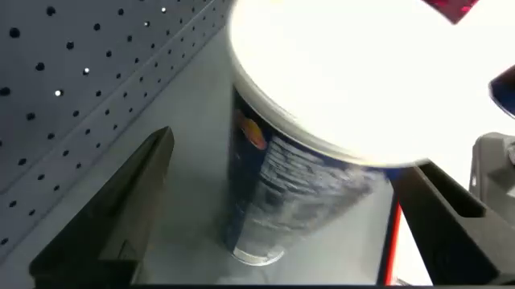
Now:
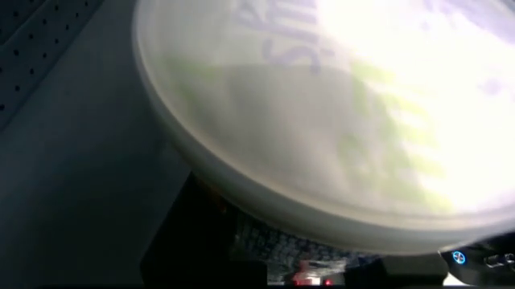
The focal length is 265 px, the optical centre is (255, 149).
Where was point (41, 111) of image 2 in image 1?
[139, 127]
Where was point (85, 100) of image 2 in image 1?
[180, 126]
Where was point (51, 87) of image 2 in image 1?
[152, 104]
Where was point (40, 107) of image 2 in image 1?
[139, 124]
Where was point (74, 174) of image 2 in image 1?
[157, 205]
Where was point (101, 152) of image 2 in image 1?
[186, 187]
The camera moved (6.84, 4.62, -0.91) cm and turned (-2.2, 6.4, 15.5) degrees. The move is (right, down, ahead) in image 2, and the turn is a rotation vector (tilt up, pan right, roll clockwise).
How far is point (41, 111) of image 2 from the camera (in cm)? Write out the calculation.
Same point in image 1: (139, 127)
Lens distortion: small
Corrected for the turn = (139, 127) rotated by (2.2, -6.4, -15.5) degrees = (99, 153)
Parallax in x = 99 − 41 = 58 px
Pixels from centre = 99 − 255 = -156 px
Depth = (focal length × move right − pixels from centre × move ahead) / parallax = (265 × 6.84 − (-156) × (-0.91)) / 58 = (1812.6 − 141.96) / 58 = 1670.64 / 58 = 28.8 cm
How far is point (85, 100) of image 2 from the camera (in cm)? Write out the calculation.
Same point in image 1: (180, 126)
Lens distortion: small
Corrected for the turn = (180, 126) rotated by (2.2, -6.4, -15.5) degrees = (142, 141)
Parallax in x = 142 − 85 = 57 px
Pixels from centre = 142 − 255 = -113 px
Depth = (focal length × move right − pixels from centre × move ahead) / parallax = (265 × 6.84 − (-113) × (-0.91)) / 57 = (1812.6 − 102.83) / 57 = 1709.77 / 57 = 30.0 cm
